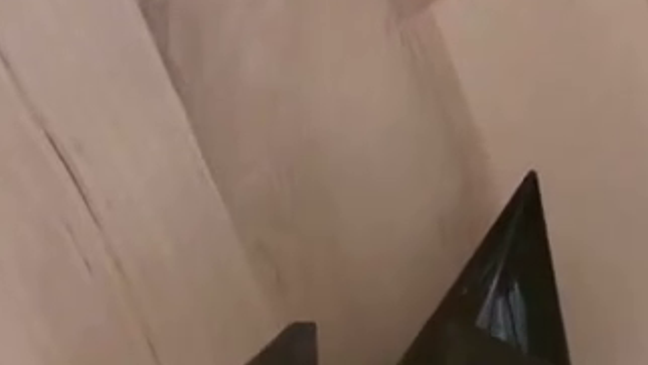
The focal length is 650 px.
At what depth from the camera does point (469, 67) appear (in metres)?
0.131

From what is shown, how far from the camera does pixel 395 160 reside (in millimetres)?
130

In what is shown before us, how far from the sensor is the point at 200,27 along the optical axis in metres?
0.131

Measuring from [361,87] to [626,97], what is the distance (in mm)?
53

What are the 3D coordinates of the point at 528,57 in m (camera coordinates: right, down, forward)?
(0.040, -0.024, 0.131)

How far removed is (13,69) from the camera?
0.431ft

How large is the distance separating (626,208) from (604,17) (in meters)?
0.038

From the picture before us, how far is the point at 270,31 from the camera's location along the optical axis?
13.1 cm

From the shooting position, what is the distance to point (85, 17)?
0.432 ft

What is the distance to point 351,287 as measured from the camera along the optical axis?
129 mm

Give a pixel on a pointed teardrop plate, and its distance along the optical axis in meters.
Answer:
[463, 329], 0.099 meters

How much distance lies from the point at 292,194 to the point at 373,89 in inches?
1.03

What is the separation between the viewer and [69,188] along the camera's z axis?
13.0cm

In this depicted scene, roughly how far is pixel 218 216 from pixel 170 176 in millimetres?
13

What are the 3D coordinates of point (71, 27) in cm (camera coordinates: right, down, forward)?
(-5.0, -3.0, 13.2)
